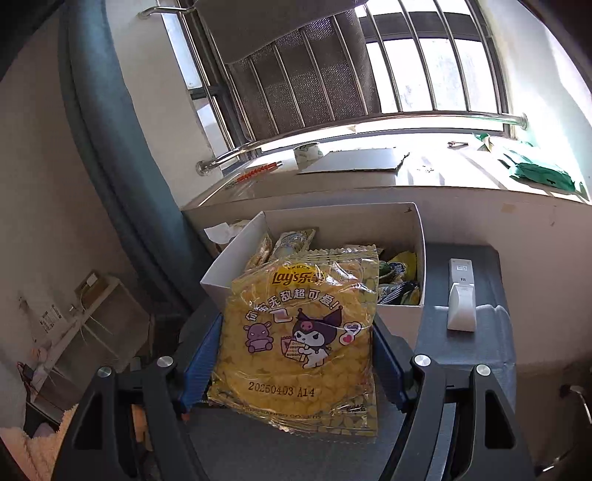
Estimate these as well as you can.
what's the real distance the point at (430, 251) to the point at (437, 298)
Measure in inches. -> 4.8
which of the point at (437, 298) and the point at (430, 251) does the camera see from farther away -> point at (430, 251)
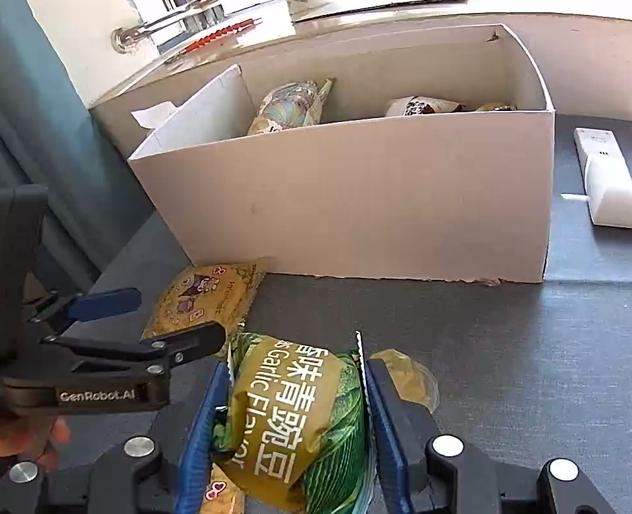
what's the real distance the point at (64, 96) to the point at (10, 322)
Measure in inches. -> 24.2
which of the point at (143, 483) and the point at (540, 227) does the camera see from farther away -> point at (540, 227)
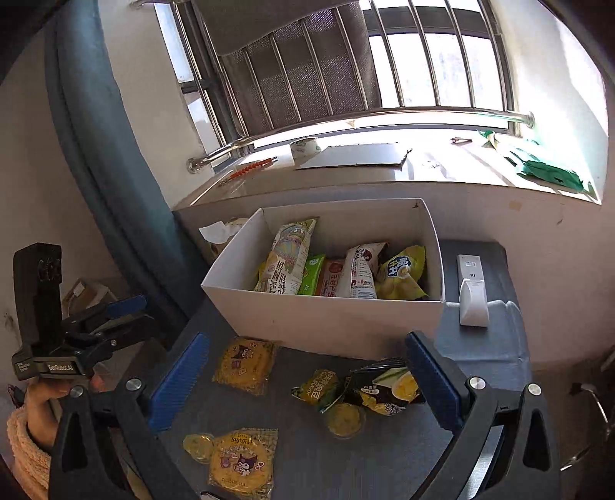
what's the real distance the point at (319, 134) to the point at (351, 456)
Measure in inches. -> 40.5
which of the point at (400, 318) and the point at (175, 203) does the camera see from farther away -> point at (175, 203)
